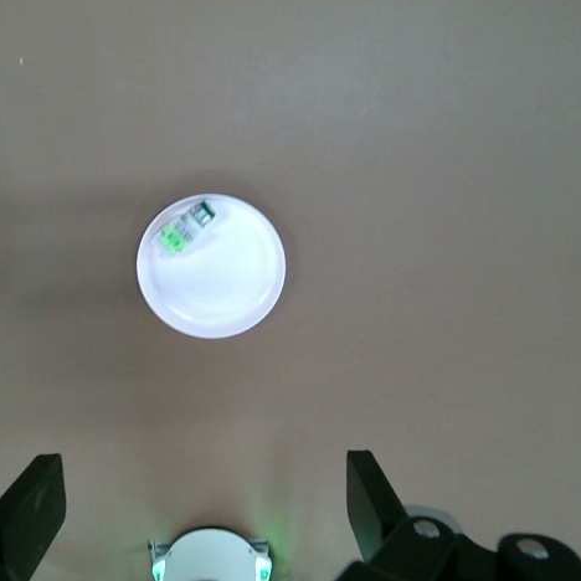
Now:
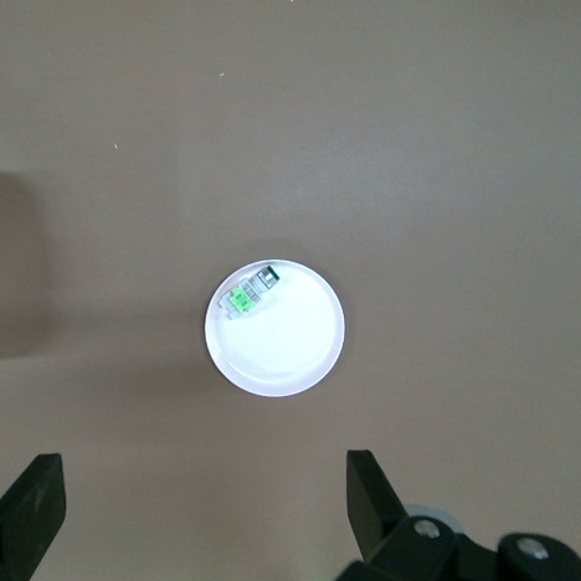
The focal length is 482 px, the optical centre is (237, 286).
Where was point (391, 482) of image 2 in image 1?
[332, 416]
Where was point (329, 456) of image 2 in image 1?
[273, 393]
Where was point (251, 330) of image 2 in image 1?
[187, 270]
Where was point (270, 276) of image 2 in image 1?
[203, 212]
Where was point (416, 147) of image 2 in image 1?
[369, 62]
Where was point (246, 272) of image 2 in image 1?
[179, 208]
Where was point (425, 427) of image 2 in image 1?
[367, 365]
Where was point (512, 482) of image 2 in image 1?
[450, 414]
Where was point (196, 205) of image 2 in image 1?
[120, 131]
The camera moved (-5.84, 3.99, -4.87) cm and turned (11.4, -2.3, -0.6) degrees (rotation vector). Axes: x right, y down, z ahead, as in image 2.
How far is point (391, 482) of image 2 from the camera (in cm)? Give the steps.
Same point in image 1: (332, 416)
Lens distortion: small
Corrected for the turn = (332, 416) rotated by (-11.4, 2.3, 0.6) degrees = (359, 529)
Parallax in y = 529 - 482 = 47 px
Pixels from centre = 529 - 286 = 243 px
Depth = (focal length · move down - pixels from centre · move ahead) / parallax = (482 · 3.99 - 243 · (-4.87)) / 47 = (1923.18 - (-1183.41)) / 47 = 3106.59 / 47 = 66.1 cm
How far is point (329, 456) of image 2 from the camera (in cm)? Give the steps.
Same point in image 1: (273, 393)
Lens distortion: small
Corrected for the turn = (273, 393) rotated by (-11.4, 2.3, 0.6) degrees = (294, 501)
Parallax in y = 501 - 456 = 45 px
Pixels from centre = 501 - 286 = 215 px
Depth = (focal length · move down - pixels from centre · move ahead) / parallax = (482 · 3.99 - 215 · (-4.87)) / 45 = (1923.18 - (-1047.05)) / 45 = 2970.23 / 45 = 66.0 cm
